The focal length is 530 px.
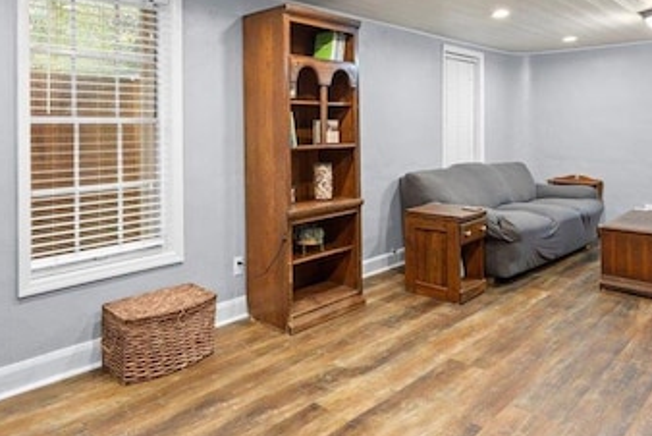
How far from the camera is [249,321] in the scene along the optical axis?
154 inches

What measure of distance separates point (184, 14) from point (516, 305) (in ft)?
10.9

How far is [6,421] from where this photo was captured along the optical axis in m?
2.47

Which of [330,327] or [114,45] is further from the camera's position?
[330,327]

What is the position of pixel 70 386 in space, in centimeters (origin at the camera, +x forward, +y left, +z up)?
(284, 140, -92)

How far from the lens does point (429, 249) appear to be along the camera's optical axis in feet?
15.3

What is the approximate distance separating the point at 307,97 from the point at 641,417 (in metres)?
2.84

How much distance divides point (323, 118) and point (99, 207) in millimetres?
1744

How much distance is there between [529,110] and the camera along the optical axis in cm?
759

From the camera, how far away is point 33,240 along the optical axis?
2.78 metres

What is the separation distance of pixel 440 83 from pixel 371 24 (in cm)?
139

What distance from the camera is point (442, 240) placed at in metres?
4.58

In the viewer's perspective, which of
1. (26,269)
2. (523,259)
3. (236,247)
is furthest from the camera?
(523,259)

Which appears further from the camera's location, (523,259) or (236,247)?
(523,259)

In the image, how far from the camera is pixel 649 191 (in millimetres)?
6976

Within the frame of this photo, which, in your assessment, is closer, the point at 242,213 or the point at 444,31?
the point at 242,213

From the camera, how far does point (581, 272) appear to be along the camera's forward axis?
18.3 feet

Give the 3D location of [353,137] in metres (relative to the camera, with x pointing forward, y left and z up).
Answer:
(4.21, -0.20, 0.64)

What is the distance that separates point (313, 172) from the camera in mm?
4316

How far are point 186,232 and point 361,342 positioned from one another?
1.35 metres

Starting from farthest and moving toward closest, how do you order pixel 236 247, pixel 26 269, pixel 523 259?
pixel 523 259
pixel 236 247
pixel 26 269

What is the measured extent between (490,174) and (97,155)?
15.2 feet

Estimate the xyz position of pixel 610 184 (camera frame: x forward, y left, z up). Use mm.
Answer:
(7207, -3392, 470)
